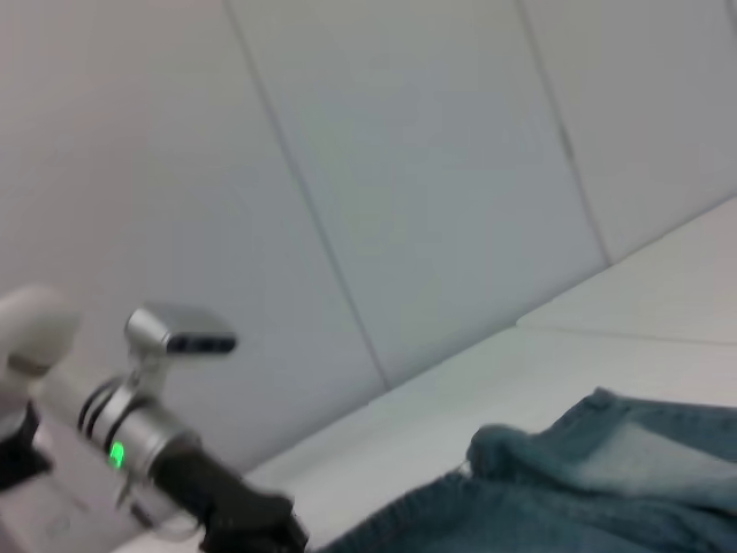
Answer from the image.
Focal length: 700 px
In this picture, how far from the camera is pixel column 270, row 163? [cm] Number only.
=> 89.7
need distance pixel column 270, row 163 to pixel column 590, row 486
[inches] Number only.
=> 23.4
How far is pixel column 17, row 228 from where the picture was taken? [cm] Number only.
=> 80.6
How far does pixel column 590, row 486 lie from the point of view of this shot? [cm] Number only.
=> 45.2
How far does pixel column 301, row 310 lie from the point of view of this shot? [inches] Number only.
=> 36.2
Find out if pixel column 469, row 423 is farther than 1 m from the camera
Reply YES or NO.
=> NO
